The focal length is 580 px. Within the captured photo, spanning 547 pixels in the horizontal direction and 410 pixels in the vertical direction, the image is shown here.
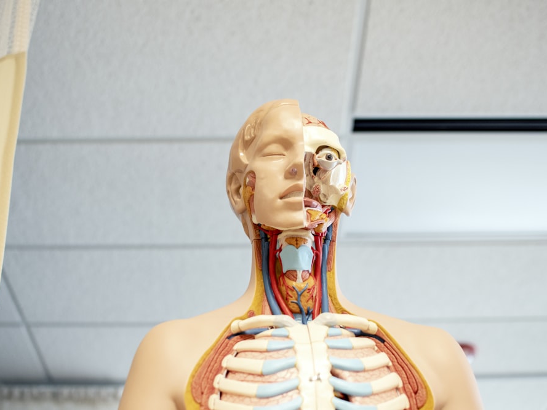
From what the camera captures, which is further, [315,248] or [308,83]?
[308,83]

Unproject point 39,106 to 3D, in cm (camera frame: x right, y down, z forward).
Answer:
(-73, -31, 179)

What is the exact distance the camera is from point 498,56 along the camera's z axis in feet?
5.66

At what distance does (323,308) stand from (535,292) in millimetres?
1698

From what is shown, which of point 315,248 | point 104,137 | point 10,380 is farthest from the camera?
point 10,380

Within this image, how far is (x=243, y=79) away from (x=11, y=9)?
2.29 feet

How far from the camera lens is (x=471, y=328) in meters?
2.58

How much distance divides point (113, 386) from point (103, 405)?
94 mm

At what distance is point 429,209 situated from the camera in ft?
7.04

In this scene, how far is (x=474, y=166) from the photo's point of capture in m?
2.04

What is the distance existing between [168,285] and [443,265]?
111cm

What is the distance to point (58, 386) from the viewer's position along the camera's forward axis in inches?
109

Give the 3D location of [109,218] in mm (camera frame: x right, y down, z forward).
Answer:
(-596, 49, 2086)

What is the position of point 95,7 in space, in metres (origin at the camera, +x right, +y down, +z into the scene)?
(-0.49, -0.55, 1.59)

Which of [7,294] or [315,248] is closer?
[315,248]

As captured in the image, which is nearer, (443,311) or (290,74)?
(290,74)

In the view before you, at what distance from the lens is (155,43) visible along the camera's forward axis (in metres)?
1.67

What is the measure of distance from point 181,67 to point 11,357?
1.69 meters

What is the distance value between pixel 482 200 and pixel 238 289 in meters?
1.01

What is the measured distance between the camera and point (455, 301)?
246 centimetres

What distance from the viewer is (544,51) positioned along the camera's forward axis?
171 cm

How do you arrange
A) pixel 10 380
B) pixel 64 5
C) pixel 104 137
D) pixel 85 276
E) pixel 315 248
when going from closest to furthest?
pixel 315 248 → pixel 64 5 → pixel 104 137 → pixel 85 276 → pixel 10 380

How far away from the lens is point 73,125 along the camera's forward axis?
184cm
